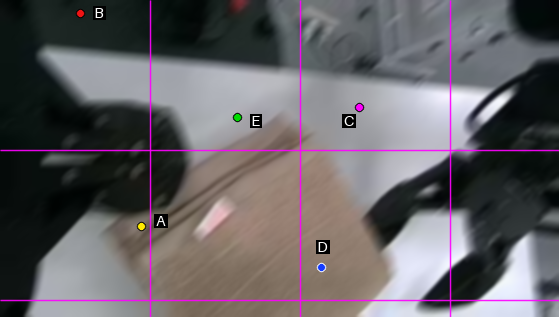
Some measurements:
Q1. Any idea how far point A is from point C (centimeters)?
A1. roughly 27.3 centimeters

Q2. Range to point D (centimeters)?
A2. roughly 24.0 centimeters

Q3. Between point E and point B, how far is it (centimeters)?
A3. roughly 56.6 centimeters

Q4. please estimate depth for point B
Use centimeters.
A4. roughly 59.3 centimeters

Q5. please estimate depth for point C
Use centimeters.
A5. roughly 35.7 centimeters

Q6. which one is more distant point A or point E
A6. point E

